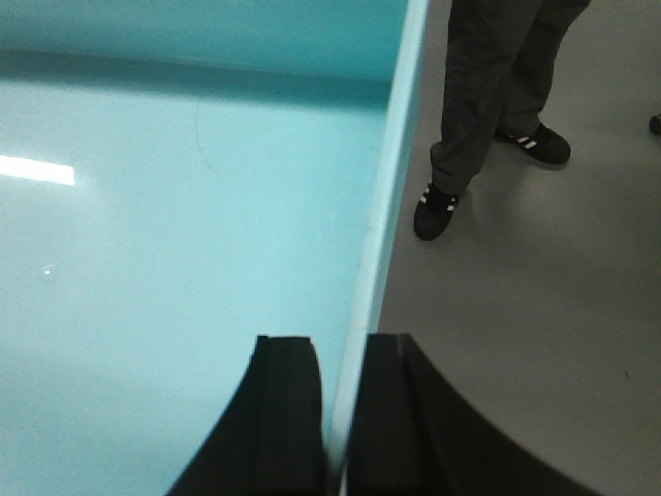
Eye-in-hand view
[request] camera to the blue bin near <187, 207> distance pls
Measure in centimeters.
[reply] 22.2
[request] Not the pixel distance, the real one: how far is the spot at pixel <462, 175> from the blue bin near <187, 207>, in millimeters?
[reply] 1078
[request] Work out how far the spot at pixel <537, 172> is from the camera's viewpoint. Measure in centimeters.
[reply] 143.0
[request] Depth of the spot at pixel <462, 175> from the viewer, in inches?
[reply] 48.2
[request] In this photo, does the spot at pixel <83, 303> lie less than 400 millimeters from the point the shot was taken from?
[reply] yes
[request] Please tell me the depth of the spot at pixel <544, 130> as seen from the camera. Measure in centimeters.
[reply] 140.8
